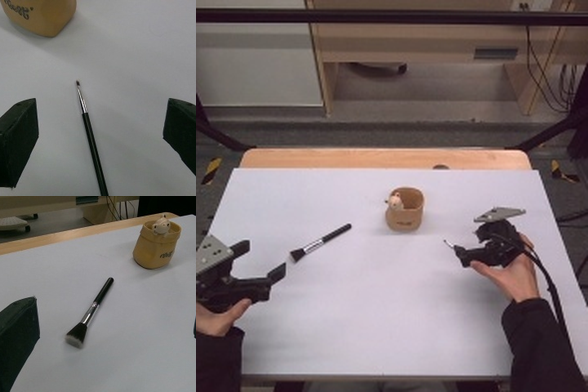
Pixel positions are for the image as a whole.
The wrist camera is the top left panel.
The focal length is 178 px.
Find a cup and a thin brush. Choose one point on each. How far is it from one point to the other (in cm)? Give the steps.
Cup: pixel (38, 14), depth ~ 17.4 cm
Thin brush: pixel (91, 138), depth ~ 15.7 cm
Offset in the image plane ~ 12.9 cm
Depth offset = 17.4 - 15.7 = 1.7 cm
Straight-line distance = sqrt(offset in the image plane**2 + depth offset**2) = sqrt(12.9**2 + 1.7**2) = 13.0 cm
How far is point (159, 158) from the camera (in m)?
0.154
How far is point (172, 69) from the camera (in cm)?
19.6
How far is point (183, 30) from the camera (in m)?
0.223
